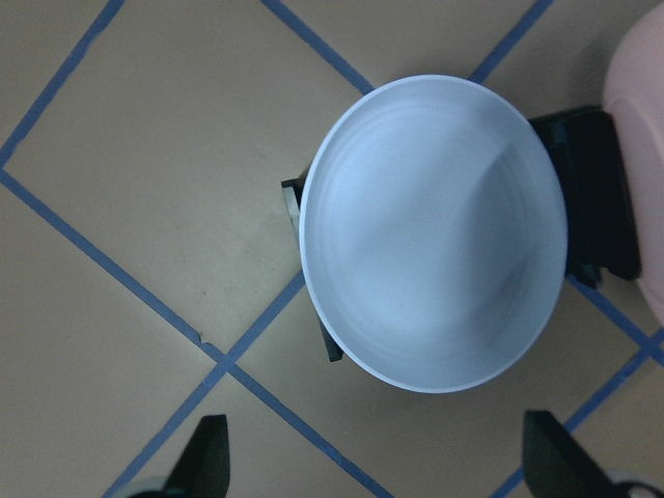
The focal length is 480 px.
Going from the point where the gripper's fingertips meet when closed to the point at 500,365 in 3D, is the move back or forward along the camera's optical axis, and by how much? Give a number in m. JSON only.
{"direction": "forward", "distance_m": 0.159}

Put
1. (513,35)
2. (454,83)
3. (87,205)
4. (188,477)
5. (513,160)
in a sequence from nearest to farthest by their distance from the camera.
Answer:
(188,477), (454,83), (513,160), (513,35), (87,205)

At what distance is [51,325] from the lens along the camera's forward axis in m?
0.392

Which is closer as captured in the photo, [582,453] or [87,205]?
[582,453]

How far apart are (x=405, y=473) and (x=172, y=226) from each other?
279mm

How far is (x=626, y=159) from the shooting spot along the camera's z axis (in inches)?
10.65

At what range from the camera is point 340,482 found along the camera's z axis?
0.406m

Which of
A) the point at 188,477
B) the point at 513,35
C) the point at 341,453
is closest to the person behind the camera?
the point at 188,477

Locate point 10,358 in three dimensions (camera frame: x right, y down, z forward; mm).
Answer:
(-268, 89, 397)

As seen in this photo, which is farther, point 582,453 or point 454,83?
point 454,83

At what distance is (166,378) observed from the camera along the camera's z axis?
0.396 m

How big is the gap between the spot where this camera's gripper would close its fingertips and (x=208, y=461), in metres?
0.058

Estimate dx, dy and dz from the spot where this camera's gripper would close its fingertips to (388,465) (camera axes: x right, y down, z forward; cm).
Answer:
(3.3, 12.2, 24.3)

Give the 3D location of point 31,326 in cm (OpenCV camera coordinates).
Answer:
(-24.8, 6.2, 39.2)

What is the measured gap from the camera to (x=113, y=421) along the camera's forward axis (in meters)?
0.402

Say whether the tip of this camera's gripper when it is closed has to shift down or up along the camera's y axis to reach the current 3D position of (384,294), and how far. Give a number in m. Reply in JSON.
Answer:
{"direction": "up", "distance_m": 0.028}

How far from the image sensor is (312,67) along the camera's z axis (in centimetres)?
35.6

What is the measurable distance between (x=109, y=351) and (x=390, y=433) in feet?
0.790

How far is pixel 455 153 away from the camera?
12.82 inches

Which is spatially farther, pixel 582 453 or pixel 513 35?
pixel 513 35

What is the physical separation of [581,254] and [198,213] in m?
0.276

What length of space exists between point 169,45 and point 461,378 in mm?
314

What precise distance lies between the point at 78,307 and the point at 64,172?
0.354 ft

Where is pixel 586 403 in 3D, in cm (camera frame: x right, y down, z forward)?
(20.5, 12.4, 39.0)

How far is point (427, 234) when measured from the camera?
336 millimetres

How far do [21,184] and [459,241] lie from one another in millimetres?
337

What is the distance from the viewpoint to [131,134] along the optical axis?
1.203ft
